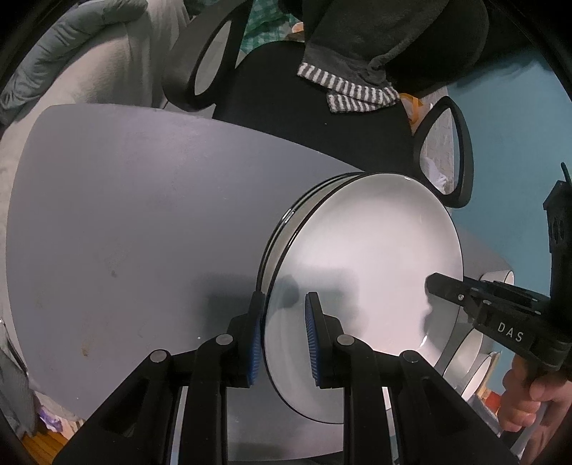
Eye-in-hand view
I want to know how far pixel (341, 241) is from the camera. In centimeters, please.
12 centimeters
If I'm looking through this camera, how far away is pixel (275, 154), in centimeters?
17 centimeters
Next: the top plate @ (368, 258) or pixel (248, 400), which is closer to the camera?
the top plate @ (368, 258)
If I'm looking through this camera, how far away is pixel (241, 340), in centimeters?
8 centimeters
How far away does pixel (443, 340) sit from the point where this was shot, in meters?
0.14 meters
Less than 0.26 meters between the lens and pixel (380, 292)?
yes
